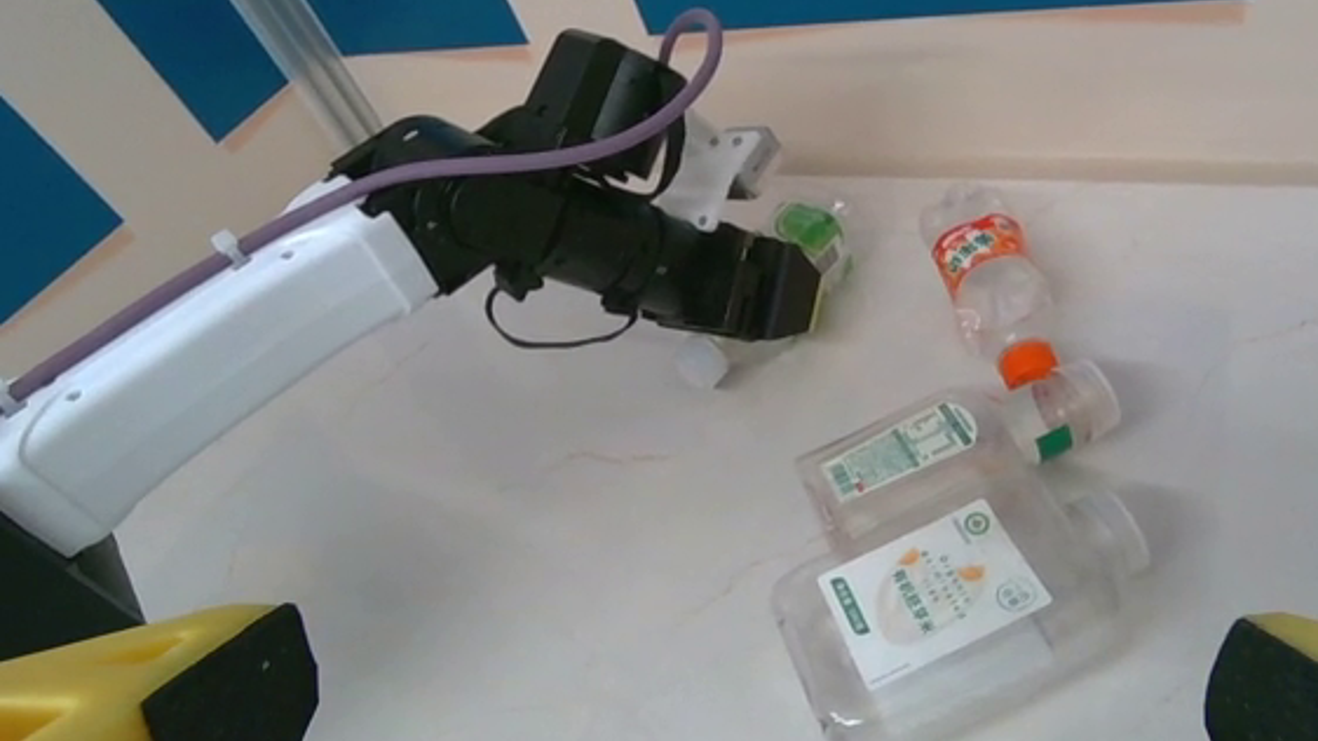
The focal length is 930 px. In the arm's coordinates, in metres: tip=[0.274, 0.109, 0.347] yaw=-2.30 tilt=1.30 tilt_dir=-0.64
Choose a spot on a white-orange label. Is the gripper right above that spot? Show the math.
White-orange label: at (950, 601)
Going straight down, the gripper lands: below the picture
Offset right in the picture ≈ 0.002 m
Offset up in the picture ≈ 0.164 m
Picture right, in the arm's axes = (cos(yaw), sin(yaw)) = (cos(-2.30), sin(-2.30)) = (-0.666, -0.746)
Picture up, in the arm's axes = (-sin(yaw), cos(yaw)) = (0.746, -0.666)
Move = offset right · picture right + offset up · picture up = 0.002 · (-0.666, -0.746) + 0.164 · (0.746, -0.666) = (0.121, -0.111) m
Target = tip + move = (0.274, 0.109) + (0.121, -0.111) = (0.395, -0.002) m
Distance to move = √(0.121² + (-0.111)²) = 0.164 m
Lined up (within 0.02 m)? 0.164 ≥ 0.02, so no
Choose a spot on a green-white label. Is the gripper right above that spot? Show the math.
Green-white label: at (920, 451)
Going straight down, the gripper lands: below the picture
Offset right in the picture ≈ -0.001 m
Offset up in the picture ≈ 0.242 m
Picture right, in the arm's axes = (cos(yaw), sin(yaw)) = (cos(-2.30), sin(-2.30)) = (-0.666, -0.746)
Picture up, in the arm's axes = (-sin(yaw), cos(yaw)) = (0.746, -0.666)
Move = offset right · picture right + offset up · picture up = -0.001 · (-0.666, -0.746) + 0.242 · (0.746, -0.666) = (0.181, -0.160) m
Target = tip + move = (0.274, 0.109) + (0.181, -0.160) = (0.455, -0.051) m
Distance to move = √(0.181² + (-0.160)²) = 0.242 m
Lined up (within 0.02 m)? 0.242 ≥ 0.02, so no
